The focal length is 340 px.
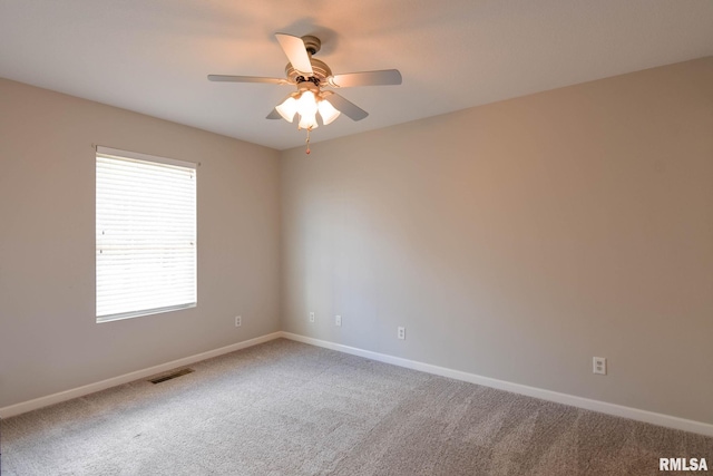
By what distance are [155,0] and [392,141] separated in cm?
236

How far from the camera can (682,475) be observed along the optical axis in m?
1.92

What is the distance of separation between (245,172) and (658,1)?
3816 millimetres

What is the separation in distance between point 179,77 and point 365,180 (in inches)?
78.6

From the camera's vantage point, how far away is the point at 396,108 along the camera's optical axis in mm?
3141

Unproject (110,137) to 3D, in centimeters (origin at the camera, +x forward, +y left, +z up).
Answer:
(305, 219, 89)

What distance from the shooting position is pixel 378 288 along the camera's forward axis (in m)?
3.74

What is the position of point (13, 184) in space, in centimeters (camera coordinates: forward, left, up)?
(255, 256, 40)

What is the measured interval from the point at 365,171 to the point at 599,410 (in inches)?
116

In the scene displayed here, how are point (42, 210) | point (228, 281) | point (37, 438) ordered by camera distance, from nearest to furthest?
point (37, 438)
point (42, 210)
point (228, 281)

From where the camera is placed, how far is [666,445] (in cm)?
215

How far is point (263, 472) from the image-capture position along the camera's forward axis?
1942 mm

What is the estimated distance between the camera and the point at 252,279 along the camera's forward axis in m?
4.28

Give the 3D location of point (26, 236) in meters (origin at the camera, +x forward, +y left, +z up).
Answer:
(2.61, 2.52, 0.01)

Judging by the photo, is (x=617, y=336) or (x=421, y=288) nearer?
(x=617, y=336)

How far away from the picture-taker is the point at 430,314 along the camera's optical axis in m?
3.38

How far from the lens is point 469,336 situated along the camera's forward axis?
3.16 metres

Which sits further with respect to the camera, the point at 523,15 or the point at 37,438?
the point at 37,438

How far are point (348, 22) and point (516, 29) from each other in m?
0.97

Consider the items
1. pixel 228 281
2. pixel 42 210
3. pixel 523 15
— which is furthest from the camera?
pixel 228 281

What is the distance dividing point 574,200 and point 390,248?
1707 mm

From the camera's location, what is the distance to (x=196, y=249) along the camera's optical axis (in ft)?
12.1
